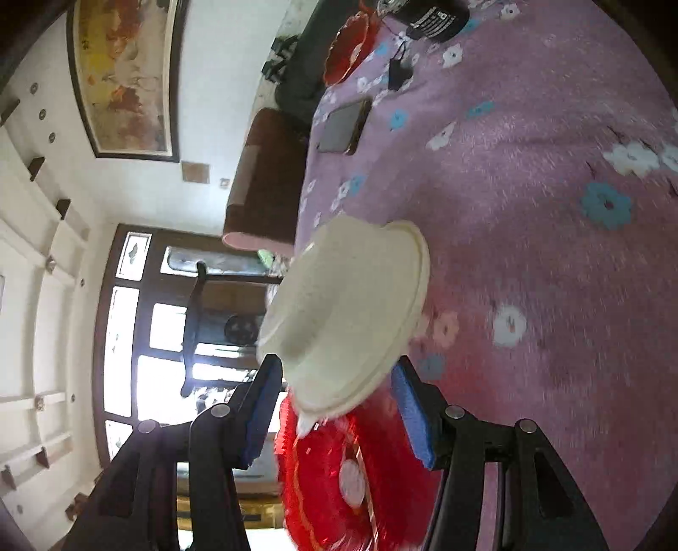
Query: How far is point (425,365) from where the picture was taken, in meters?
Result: 0.141 meters
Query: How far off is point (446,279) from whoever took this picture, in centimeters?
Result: 13.6 centimeters
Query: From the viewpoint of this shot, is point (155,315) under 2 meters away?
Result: No
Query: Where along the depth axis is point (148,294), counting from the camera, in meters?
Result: 2.598 meters
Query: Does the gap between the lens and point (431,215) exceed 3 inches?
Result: Yes
